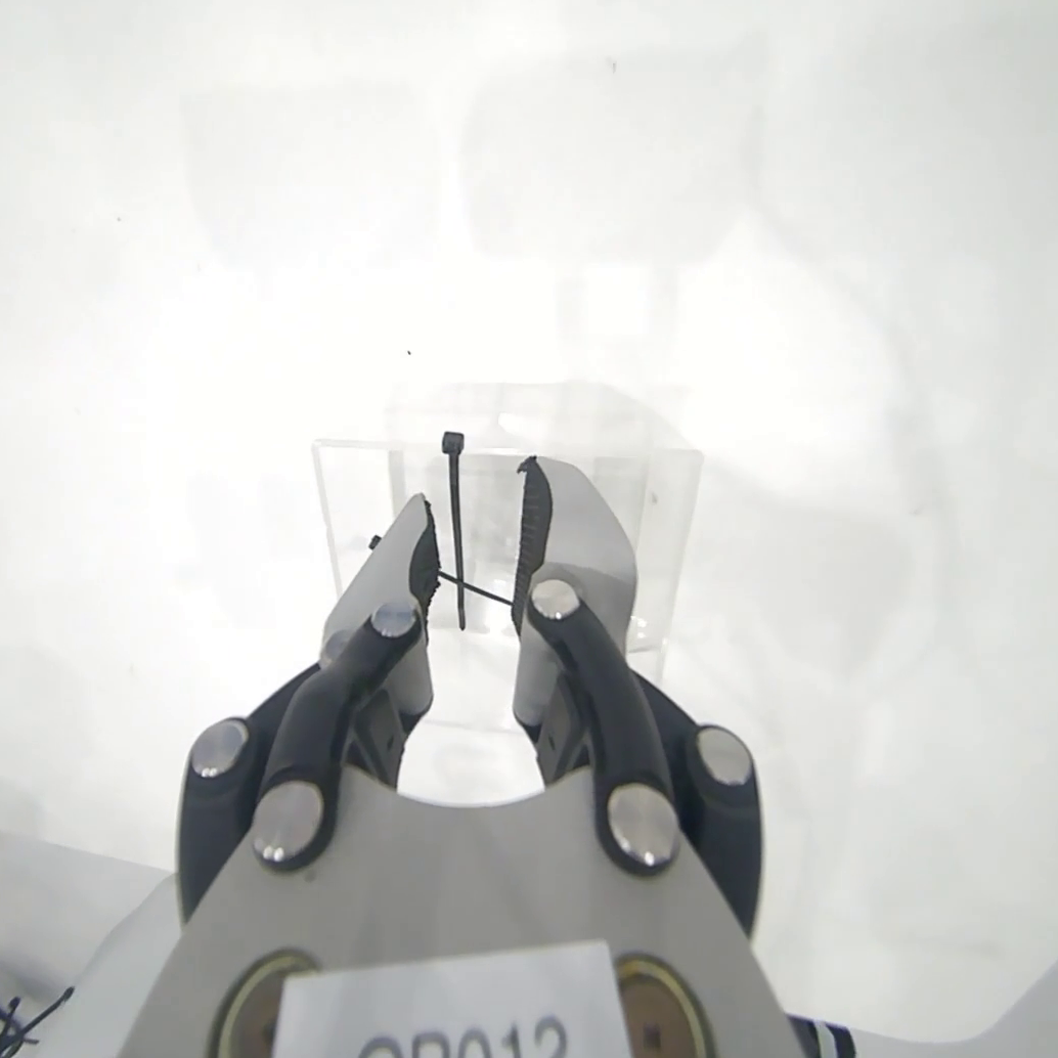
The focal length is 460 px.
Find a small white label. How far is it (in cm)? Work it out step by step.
Location: (543, 1008)
Endpoints: (280, 1005), (620, 1005)
Size in pixels = 620 - 280 = 340 px
Physical size: about 3.2 cm
Depth = focal length * physical size / size in pixels = 460 * 3.2 / 340 = 4.3 cm
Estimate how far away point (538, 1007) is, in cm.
4.3
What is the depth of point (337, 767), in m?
0.063
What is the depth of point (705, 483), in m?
0.141
